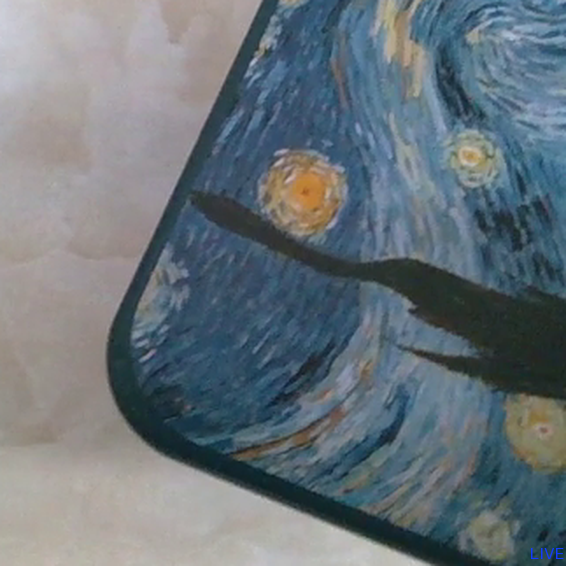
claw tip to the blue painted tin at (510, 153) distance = 6.0 centimetres.
